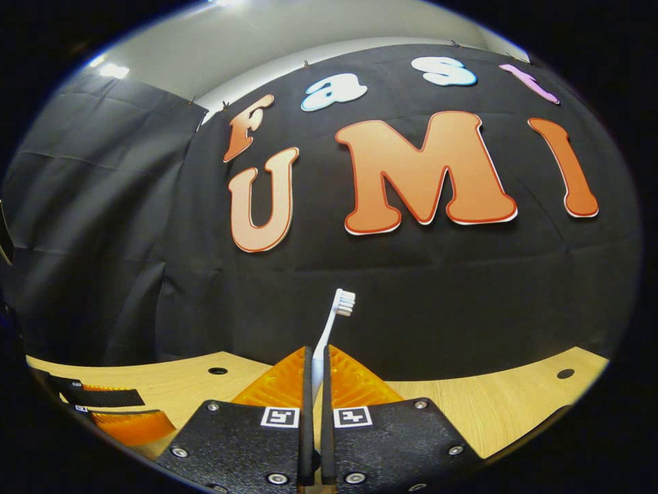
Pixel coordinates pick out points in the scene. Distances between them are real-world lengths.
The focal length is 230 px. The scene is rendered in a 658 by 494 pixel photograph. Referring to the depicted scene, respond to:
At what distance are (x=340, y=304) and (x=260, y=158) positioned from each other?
64.2cm

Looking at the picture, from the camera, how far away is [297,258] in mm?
533

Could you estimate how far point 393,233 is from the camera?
16.76 inches

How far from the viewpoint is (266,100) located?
26.66 inches

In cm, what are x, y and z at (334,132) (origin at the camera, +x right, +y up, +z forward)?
(2.0, 34.2, 50.4)

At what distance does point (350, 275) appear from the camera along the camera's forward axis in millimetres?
464

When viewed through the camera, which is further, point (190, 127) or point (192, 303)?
point (190, 127)

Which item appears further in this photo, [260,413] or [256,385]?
[256,385]

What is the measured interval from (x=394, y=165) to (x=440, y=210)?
0.471ft

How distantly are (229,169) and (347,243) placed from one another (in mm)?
568

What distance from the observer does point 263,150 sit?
63.0 centimetres

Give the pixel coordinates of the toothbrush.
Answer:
(323, 344)

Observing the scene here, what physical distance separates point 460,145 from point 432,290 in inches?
13.51

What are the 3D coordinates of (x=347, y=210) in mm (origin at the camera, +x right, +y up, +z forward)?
(41, 92, 477)

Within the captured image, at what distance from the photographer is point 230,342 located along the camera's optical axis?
0.607 m

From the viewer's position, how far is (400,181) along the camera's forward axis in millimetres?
416

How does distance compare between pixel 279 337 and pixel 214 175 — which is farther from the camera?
pixel 214 175

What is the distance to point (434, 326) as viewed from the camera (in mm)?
367
